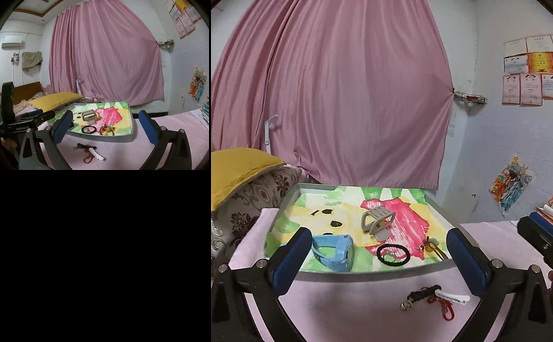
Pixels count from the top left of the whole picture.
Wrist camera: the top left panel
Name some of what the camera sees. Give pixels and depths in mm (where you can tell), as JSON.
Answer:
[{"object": "black hair tie", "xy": [89, 129]}, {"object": "white hair clip", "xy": [96, 154], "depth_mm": 161}, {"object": "shallow grey tray", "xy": [117, 138], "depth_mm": 196}, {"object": "bead hair tie", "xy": [108, 129]}, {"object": "yellow pillow", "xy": [56, 99], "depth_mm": 689}]

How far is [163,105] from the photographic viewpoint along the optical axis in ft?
3.87

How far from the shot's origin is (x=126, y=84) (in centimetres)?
127.3

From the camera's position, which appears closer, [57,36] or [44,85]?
[57,36]

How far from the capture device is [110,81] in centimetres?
136.4

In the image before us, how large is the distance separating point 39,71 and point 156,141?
9.987 ft

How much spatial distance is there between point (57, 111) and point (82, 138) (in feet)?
1.86

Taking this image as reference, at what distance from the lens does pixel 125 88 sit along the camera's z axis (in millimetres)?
1298

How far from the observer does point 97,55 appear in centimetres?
131.4

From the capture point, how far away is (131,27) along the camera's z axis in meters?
1.01

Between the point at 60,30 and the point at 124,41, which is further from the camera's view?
the point at 60,30

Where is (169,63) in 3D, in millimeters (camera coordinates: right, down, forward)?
(1113, -435, 1014)

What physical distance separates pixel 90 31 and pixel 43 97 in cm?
138.7

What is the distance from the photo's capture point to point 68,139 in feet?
0.70

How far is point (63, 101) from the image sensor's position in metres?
0.71

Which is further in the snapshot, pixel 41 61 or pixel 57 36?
pixel 41 61

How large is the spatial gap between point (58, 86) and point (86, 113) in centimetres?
181.9

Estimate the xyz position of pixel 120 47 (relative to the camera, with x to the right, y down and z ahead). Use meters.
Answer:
(0.248, -0.648, 1.156)
